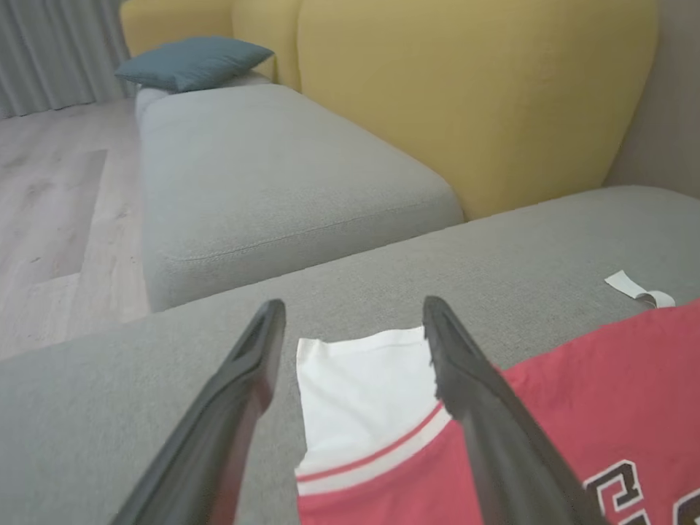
How far apart are the spot at pixel [330, 282] and the spot at pixel [310, 240] in real space, point to point?
6.9 in

Estimate the camera's range to the spot at pixel [141, 90].
58.8 in

How far apart are the spot at pixel [485, 95] and the spot at pixel [269, 268] in real space, point to point?
18.3 in

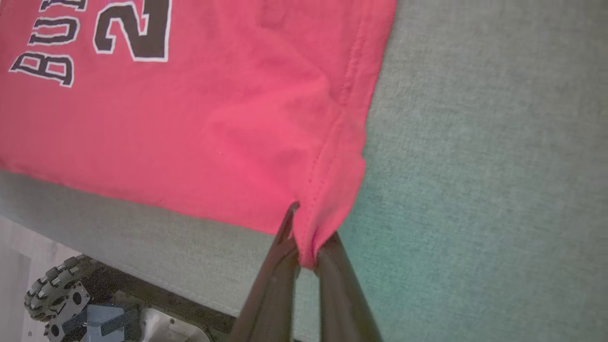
How far apart are the spot at pixel [440, 166] and the spot at pixel [162, 81] in real space, point to point?
7.2 in

Estimate the camera's range to the spot at pixel [393, 191].
5.0 in

How far apart are the spot at pixel [335, 261] and the spot at pixel [393, 191] in real space, point to point?
2.8 in

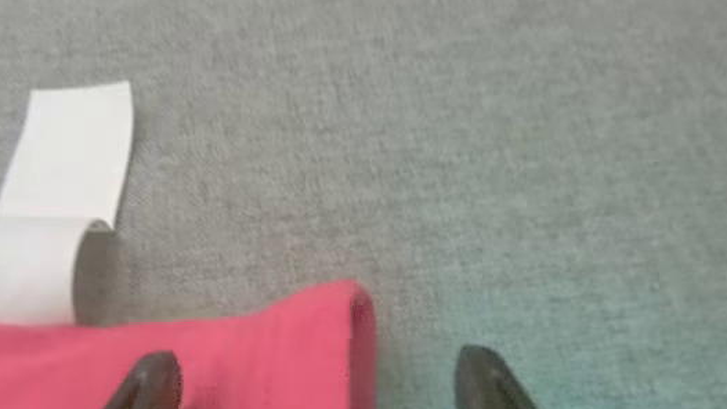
How far apart are the spot at pixel [512, 394] and the spot at pixel [170, 369] in real space, point to point?
2.0 in

Estimate the camera's range to the spot at pixel [170, 369].
3.9 in

How far apart are the spot at pixel [419, 14] and the spot at pixel [237, 39] in real space, point to point?
1.6 in

